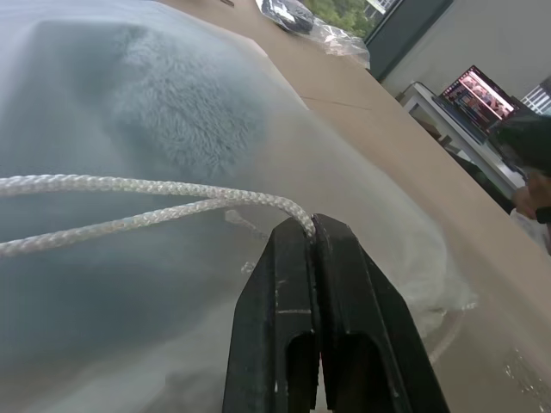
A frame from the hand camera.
[request] From the camera's point of view, which is nearer: the spot at pixel (518, 380) or the spot at pixel (355, 238)?
[reply] Pretty sure it's the spot at pixel (355, 238).
[request] Find the distance between the spot at pixel (357, 126) and the camera. A rough figure will do.
[reply] Its depth is about 39 cm.
[request] In this picture, how far from the camera is the spot at pixel (256, 289)? A rough figure will do.
[reply] 7 cm.
[request] Now find how far the spot at pixel (355, 238) is from the spot at pixel (290, 212). A rough figure will do.
[reply] Looks like 2 cm.
[request] Let me check the distance from the spot at pixel (357, 126) to the spot at pixel (518, 380). A rough figure will do.
[reply] I get 27 cm.
[request] Next, the distance between the spot at pixel (256, 289) and the spot at pixel (527, 154). A rough figure will do.
[reply] Around 17 cm.
